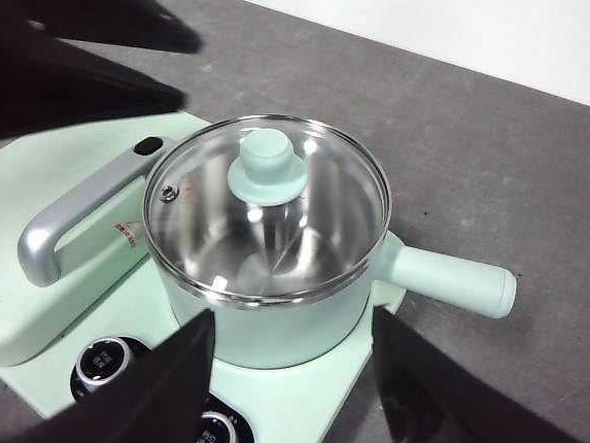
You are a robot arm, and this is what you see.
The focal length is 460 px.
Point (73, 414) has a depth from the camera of 8 cm.
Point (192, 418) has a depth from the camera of 10 cm.
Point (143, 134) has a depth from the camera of 42 cm.
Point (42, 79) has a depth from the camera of 14 cm.
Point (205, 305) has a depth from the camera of 26 cm.
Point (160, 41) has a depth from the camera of 19 cm.
